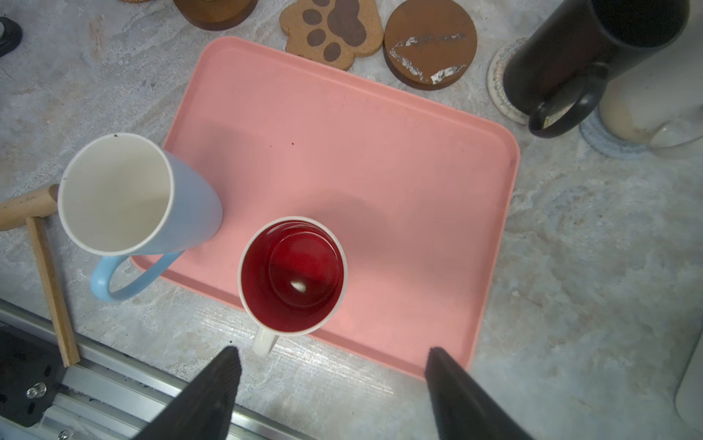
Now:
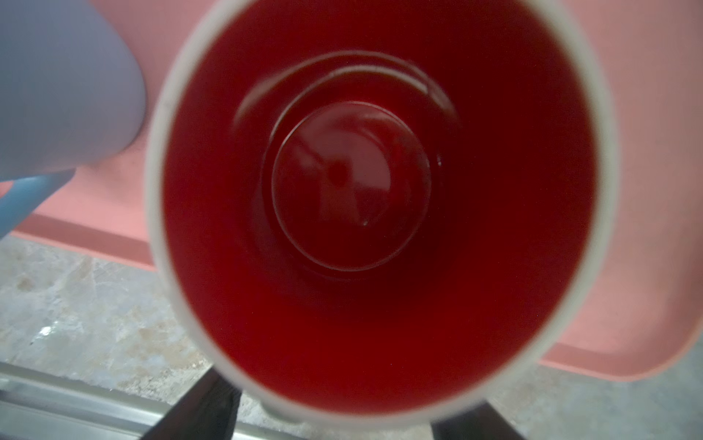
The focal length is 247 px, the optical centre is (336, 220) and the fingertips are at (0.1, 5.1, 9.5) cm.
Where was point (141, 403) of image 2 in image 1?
[174, 381]
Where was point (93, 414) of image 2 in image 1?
[144, 386]
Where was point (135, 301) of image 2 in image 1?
[189, 316]
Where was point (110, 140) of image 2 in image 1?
[204, 237]
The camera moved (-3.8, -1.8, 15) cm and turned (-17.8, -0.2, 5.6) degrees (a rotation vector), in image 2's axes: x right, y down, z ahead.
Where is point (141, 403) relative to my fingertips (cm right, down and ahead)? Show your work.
Same point in image 1: (174, 381)
Lens distortion: small
Without the rotation = (174, 381) rotated by (17.8, 0.2, -5.6) degrees = (208, 300)
Parallax in y = 300 − 403 = -103 px
Pixels from centre = 300 − 220 = 80 px
Depth = (focal length × move down − pixels from centre × move ahead) ÷ parallax = (247 × (-1.8) − 80 × 15) ÷ (-103) = (-444.6 − 1200) ÷ (-103) = -1644.6 ÷ (-103) = 16.0 cm
Right of the camera ≈ -12.6 cm
Down from the camera ≈ 11.2 cm
Offset = (right, down, depth) − fingertips = (-12.6, 11.2, 16.0) − (0.1, 5.1, 9.5) = (-12.7, 6.1, 6.5) cm
Would closing now pinch that exact spot? no
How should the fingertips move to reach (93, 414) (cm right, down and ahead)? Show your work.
Same point in image 1: (144, 386)
Lens distortion: small
Without the rotation = (144, 386) rotated by (17.8, 0.2, -5.6) degrees = (184, 306)
Parallax in y = 306 − 414 = -108 px
Pixels from centre = 306 − 220 = 86 px
Depth = (focal length × move down − pixels from centre × move ahead) ÷ parallax = (247 × (-1.8) − 86 × 15) ÷ (-108) = (-444.6 − 1290) ÷ (-108) = -1734.6 ÷ (-108) = 16.1 cm
Right of the camera ≈ -15.8 cm
Down from the camera ≈ 11.9 cm
Offset = (right, down, depth) − fingertips = (-15.8, 11.9, 16.1) − (0.1, 5.1, 9.5) = (-15.9, 6.8, 6.6) cm
Would closing now pinch that exact spot? no
